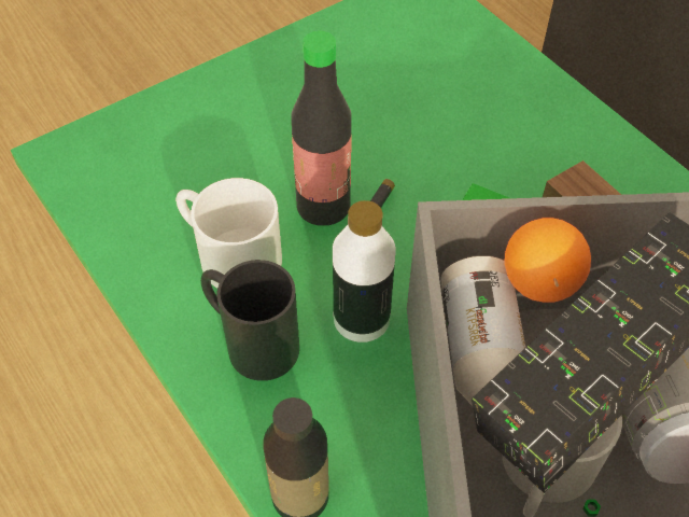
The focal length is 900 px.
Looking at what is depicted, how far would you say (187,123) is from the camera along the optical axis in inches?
42.14

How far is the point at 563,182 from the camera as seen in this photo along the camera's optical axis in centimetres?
96.4

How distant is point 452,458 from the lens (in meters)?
0.638

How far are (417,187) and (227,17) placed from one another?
1.533 m

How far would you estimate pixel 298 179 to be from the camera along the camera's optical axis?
93.6 centimetres

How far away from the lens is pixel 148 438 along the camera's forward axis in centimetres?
166.9

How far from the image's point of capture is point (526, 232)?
0.748 meters

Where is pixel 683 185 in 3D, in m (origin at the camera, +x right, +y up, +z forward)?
(0.384, 0.083, 1.014)

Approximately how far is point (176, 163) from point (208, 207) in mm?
139

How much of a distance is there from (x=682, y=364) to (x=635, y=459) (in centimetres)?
12.7

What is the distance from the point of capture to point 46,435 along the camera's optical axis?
65.86 inches

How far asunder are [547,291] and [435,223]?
0.378ft

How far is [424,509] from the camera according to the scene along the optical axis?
79.1 centimetres

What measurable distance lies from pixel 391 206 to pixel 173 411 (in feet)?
2.866

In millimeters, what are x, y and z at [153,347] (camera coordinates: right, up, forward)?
(-189, -88, 888)

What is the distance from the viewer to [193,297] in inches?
36.33

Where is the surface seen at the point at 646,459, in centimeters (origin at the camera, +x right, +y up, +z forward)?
(24.1, -16.1, 71.5)

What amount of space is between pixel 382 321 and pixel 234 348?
0.148m
